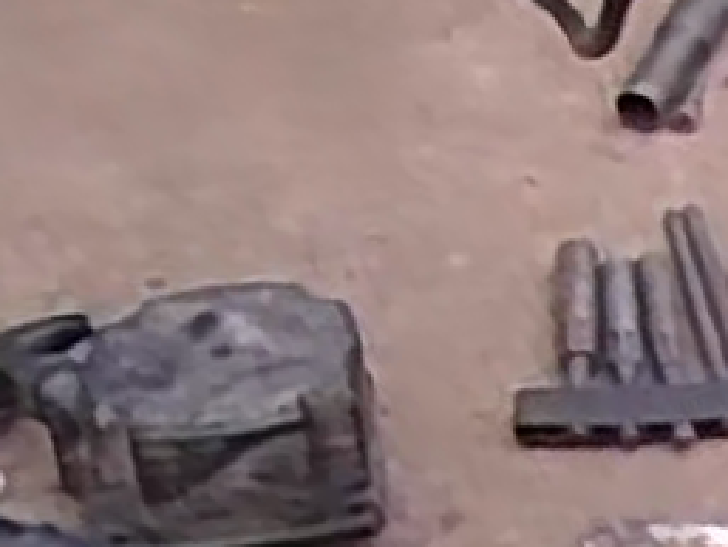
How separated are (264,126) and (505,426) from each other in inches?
6.87

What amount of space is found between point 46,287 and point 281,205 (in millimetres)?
85

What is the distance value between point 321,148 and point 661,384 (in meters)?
0.174

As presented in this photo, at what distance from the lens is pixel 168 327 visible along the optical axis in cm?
65.5

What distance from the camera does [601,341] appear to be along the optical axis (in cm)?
68.2

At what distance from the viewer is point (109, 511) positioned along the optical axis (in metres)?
0.629

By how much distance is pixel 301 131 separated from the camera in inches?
31.01

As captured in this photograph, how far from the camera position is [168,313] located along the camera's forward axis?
0.660 m

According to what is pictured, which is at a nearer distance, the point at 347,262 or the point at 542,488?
the point at 542,488

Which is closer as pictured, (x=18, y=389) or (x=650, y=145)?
(x=18, y=389)

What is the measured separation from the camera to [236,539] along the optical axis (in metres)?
0.623

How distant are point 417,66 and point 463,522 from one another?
219 millimetres

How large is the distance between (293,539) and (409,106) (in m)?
0.219

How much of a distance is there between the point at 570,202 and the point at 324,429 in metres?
0.163

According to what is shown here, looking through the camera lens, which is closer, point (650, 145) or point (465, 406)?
point (465, 406)

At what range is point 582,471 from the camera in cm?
65.2

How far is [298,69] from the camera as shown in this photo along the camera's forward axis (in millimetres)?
813

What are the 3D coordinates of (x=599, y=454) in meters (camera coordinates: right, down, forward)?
(0.070, 0.054, 0.653)

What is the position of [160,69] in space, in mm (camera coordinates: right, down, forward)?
(-75, -75, 819)

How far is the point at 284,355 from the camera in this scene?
635 mm

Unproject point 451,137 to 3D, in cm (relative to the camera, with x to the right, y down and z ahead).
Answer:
(3.1, -4.8, 77.8)
